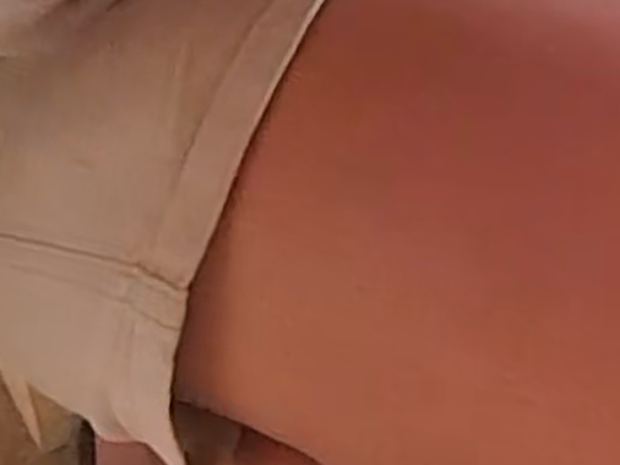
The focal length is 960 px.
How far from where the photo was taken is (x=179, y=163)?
0.740 ft

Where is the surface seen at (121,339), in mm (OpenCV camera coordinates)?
(-46, 26, 231)

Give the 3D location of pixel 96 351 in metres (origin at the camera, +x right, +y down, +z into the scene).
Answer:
(-0.056, 0.031, 0.246)

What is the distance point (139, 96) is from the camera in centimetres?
24.7

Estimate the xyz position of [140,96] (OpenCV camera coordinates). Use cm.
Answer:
(-4.4, -3.6, 24.7)

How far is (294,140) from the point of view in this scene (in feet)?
0.696

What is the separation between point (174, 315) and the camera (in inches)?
8.40

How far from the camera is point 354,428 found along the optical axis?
0.651ft

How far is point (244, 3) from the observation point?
0.242 meters

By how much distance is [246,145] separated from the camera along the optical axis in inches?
8.46

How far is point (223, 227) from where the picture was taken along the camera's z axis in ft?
0.702

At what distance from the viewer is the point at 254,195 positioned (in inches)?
8.38
